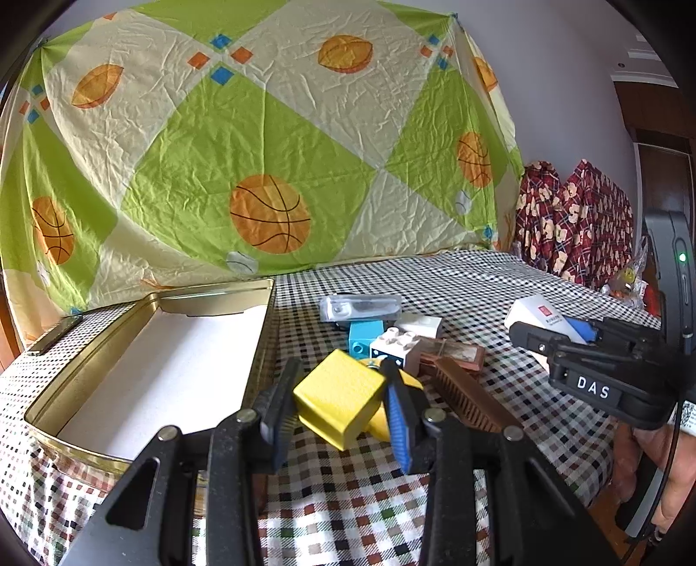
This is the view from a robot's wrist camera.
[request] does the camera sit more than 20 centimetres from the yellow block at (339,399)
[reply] no
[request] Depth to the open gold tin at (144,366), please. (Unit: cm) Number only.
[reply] 22
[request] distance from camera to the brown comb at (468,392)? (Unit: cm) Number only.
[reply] 16
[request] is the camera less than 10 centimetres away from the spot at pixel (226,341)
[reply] no
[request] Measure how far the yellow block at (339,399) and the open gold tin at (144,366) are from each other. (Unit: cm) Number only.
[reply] 25
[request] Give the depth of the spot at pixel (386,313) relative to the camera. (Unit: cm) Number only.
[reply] 26
